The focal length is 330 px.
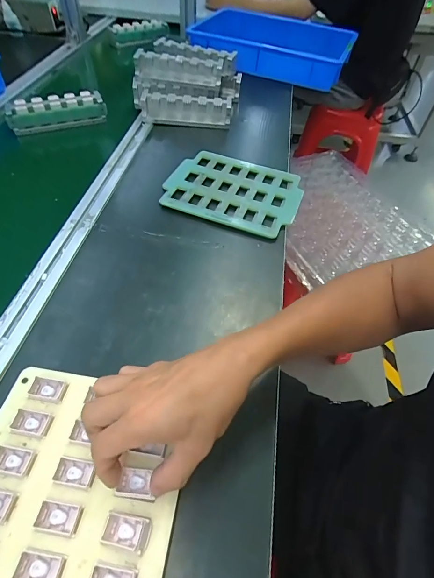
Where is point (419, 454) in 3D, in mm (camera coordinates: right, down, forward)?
(170, 139, 275)

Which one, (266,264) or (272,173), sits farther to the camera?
(272,173)

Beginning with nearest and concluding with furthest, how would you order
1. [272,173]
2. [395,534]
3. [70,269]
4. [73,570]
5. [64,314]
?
[73,570] → [395,534] → [64,314] → [70,269] → [272,173]

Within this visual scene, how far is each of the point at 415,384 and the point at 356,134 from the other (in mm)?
1306

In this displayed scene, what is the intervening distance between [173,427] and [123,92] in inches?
50.97

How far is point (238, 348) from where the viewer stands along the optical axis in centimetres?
26.7

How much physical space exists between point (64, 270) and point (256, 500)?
14.21 inches

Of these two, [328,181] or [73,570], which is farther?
[328,181]

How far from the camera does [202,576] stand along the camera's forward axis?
272mm

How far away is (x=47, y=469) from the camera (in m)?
0.279

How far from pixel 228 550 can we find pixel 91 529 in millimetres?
119

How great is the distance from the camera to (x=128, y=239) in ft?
1.636

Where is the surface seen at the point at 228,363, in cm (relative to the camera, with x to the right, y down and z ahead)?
(0.9, 5.8, 25.7)

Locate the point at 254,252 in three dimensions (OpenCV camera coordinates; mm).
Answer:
(57, -55, 493)

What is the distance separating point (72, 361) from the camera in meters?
0.372

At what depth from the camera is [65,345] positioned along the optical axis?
1.262 feet

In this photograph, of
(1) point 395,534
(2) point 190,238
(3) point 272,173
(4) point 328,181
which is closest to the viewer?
(1) point 395,534

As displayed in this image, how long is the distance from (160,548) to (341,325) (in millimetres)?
237

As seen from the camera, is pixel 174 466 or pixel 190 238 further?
pixel 190 238

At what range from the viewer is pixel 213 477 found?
321 mm

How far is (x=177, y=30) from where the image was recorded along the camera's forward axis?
1104 millimetres

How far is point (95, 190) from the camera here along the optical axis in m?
0.567

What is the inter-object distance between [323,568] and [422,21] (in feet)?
6.508
